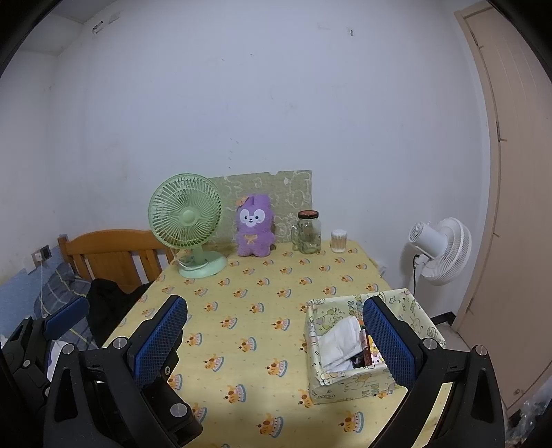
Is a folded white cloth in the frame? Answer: yes
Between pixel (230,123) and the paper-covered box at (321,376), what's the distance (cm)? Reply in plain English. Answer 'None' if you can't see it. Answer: They're about 78.1 cm apart.
